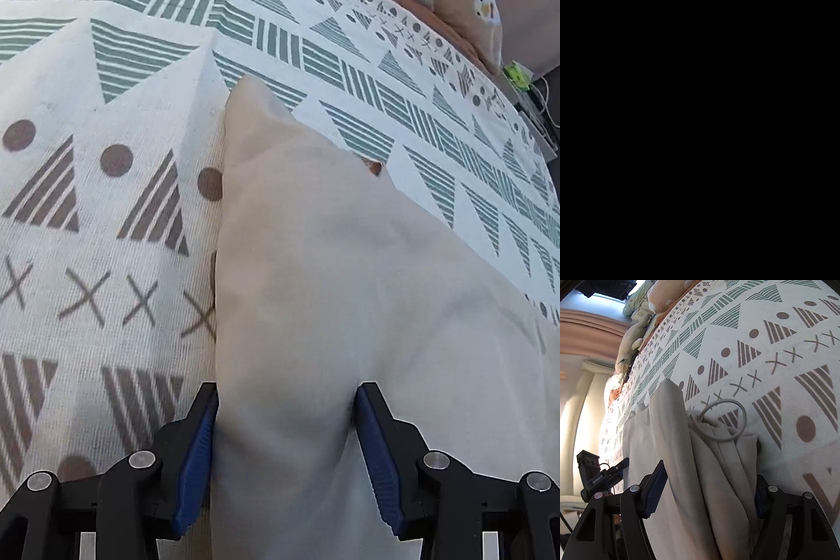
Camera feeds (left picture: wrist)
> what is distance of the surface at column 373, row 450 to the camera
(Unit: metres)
0.094 metres
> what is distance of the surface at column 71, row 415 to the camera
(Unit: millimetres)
87 millimetres
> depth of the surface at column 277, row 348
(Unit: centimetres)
11.6 centimetres
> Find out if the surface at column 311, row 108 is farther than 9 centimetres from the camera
Yep
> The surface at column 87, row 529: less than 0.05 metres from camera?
Nope
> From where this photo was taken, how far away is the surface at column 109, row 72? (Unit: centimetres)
13.8 centimetres
